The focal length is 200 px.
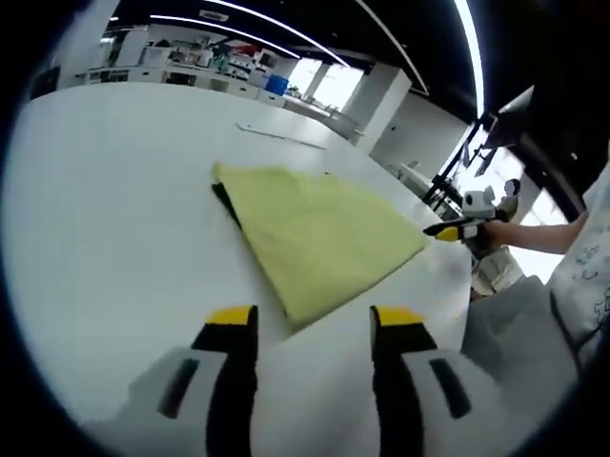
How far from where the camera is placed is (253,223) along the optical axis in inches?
7.31

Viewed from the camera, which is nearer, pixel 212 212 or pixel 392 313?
pixel 392 313

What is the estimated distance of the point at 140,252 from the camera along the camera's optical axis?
107mm

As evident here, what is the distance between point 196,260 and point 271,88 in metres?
2.814

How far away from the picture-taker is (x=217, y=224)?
16.7 centimetres

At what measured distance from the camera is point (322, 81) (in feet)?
17.212

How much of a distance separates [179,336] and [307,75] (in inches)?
294.95

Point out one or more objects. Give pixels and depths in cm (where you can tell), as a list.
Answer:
- thin pale strip (281, 139): 46.7 cm
- white printed sleeve (591, 276)

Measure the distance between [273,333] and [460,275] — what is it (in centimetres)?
46.6

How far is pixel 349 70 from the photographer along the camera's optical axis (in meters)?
4.666

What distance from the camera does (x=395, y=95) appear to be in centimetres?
365.6

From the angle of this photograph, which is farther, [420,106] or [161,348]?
[420,106]

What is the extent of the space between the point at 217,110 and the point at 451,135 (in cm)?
525.5

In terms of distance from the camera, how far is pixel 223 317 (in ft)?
0.288

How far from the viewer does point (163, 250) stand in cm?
12.0

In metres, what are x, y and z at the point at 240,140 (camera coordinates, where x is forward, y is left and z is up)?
(0.347, 0.139, 0.161)

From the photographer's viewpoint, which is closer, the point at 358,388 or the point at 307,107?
the point at 358,388

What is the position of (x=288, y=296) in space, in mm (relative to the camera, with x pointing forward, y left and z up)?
(145, 19, -55)
